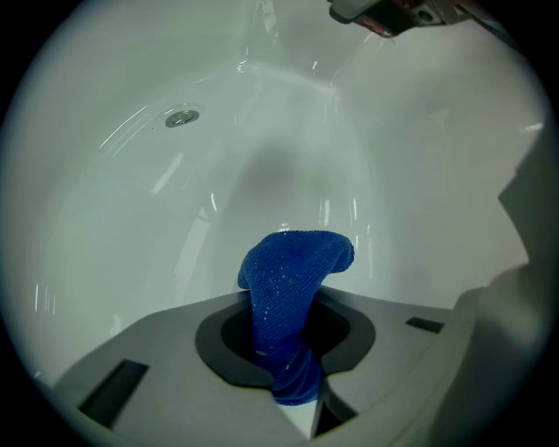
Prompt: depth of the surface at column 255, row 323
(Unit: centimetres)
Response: Around 6.9 centimetres.

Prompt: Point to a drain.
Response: column 180, row 116

